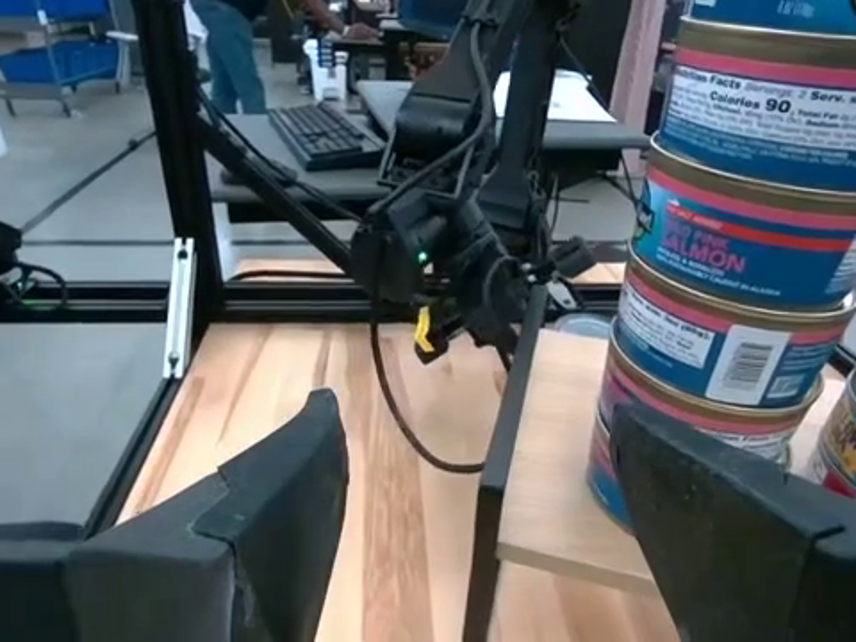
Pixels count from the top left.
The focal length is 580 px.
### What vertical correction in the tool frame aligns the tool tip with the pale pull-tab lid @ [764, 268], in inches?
0.3 up

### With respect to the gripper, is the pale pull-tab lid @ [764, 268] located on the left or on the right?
right

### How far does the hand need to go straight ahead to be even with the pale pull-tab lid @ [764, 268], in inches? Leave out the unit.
3.4

